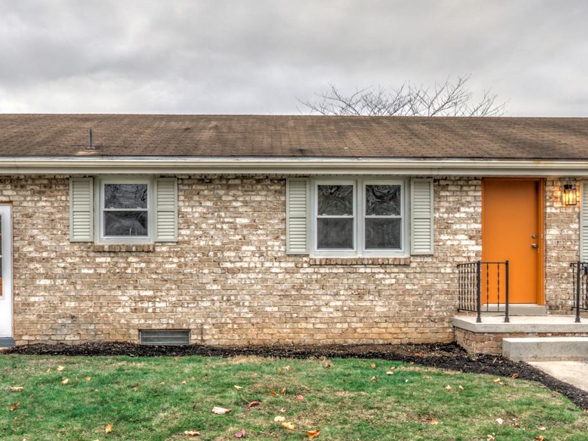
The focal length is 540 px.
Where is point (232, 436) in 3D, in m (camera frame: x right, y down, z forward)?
(-0.47, 1.63, 3.89)

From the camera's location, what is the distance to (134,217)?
901cm

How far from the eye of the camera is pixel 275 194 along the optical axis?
9.08 metres

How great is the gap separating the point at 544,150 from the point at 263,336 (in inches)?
229

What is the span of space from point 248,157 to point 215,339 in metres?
2.97

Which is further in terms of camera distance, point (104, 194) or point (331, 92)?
point (331, 92)

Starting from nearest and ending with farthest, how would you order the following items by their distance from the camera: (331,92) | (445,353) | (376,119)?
(445,353) < (376,119) < (331,92)

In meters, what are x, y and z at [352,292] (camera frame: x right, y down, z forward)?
(0.95, 1.22, 8.86)

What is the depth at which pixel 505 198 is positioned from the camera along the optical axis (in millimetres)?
9407

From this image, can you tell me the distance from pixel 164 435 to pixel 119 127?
8300 millimetres

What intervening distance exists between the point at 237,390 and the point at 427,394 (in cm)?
187

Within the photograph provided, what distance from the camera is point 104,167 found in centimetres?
873

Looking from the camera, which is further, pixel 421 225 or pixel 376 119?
pixel 376 119

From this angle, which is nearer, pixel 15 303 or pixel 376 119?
pixel 15 303

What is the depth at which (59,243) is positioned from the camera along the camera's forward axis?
876cm

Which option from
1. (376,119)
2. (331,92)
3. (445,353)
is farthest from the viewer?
(331,92)

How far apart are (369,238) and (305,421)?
17.1ft

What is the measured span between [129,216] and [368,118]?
20.7ft

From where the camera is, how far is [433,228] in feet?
29.9

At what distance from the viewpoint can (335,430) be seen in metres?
4.05

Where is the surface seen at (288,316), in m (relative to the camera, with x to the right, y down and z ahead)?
(-0.10, 1.60, 8.77)

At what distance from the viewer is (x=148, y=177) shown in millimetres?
9012

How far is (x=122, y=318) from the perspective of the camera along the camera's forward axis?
863 cm
